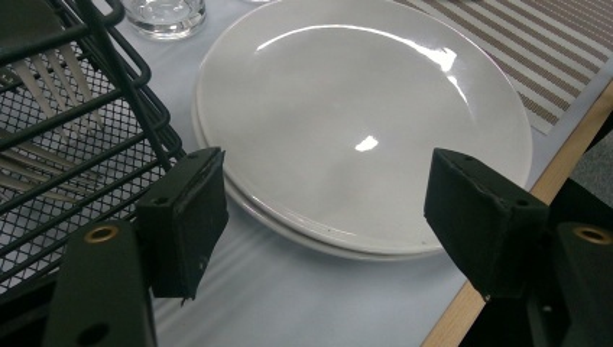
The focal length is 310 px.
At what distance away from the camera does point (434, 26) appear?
0.236 meters

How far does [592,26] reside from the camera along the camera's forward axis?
30.0cm

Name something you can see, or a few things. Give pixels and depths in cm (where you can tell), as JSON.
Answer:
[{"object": "plate", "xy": [362, 123], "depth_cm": 20.4}, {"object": "wire basket", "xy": [80, 136]}]

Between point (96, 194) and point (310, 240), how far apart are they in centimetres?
8.8

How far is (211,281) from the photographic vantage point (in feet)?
0.496

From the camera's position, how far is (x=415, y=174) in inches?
7.46

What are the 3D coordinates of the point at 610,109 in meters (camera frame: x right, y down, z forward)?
(0.246, -0.052, 0.253)

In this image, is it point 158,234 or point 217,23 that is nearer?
point 158,234

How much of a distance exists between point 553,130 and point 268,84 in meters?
0.211

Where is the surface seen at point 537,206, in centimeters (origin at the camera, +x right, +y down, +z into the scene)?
(5.2, 0.7, 7.0)

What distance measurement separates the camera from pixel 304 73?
218mm

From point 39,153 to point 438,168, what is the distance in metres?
0.166

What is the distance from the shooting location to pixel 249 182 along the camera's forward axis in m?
0.153

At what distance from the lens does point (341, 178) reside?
183 mm

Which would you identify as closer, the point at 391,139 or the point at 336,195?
the point at 336,195

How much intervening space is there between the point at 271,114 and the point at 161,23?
10.7cm

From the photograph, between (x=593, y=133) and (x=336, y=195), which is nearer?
(x=336, y=195)

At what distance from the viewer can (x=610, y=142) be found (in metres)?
1.025
